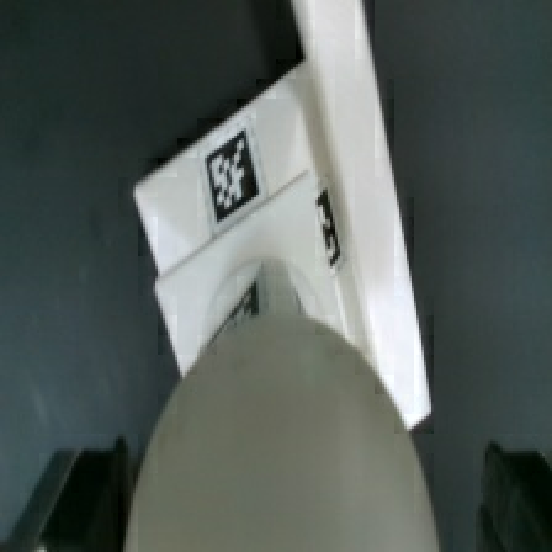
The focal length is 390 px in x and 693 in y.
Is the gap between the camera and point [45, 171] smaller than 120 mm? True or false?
false
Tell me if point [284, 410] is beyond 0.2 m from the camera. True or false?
false
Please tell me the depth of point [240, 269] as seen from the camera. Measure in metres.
approx. 0.130 m
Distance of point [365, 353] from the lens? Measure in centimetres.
approx. 19.6 cm
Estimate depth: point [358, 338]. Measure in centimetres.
approx. 19.5 cm
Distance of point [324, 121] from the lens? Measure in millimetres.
approx. 170 mm
